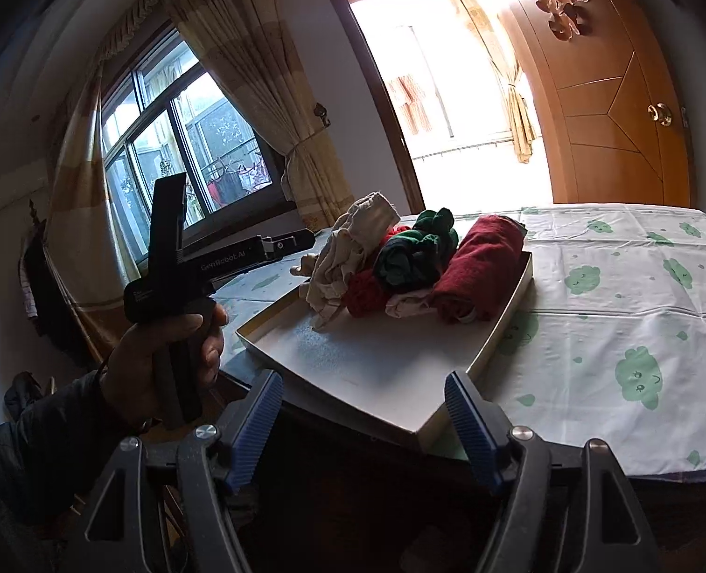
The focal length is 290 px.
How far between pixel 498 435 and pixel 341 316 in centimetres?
31.0

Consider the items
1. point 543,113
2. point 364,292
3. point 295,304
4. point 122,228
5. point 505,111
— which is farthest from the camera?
point 505,111

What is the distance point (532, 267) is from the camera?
293 mm

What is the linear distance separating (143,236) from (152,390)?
216.7 cm

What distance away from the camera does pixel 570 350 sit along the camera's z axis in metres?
0.184

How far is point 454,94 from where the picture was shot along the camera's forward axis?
225.6 centimetres

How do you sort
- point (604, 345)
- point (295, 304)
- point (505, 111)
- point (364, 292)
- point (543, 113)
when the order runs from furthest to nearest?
point (505, 111)
point (543, 113)
point (295, 304)
point (364, 292)
point (604, 345)

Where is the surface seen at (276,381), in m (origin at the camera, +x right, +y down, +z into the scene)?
(-0.031, 0.038, 0.108)

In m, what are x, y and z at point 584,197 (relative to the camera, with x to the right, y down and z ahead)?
(0.995, -0.402, 0.894)

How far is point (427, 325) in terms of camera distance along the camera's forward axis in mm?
293

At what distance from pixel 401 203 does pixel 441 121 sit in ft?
5.993

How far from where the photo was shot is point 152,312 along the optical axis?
0.187 meters

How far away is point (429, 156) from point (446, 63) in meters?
1.050

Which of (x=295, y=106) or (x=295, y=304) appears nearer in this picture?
(x=295, y=304)

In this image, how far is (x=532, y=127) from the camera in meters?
2.213

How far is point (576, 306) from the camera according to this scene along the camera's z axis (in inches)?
8.77

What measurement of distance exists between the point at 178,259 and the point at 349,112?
120.5cm

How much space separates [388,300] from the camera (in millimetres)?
338

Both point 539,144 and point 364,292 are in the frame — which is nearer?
point 364,292

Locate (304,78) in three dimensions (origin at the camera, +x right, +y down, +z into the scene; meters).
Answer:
(-0.228, -0.953, 1.044)

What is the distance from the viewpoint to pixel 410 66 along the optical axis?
2126 mm

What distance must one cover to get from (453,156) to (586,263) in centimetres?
275.7

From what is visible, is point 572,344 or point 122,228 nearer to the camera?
point 572,344
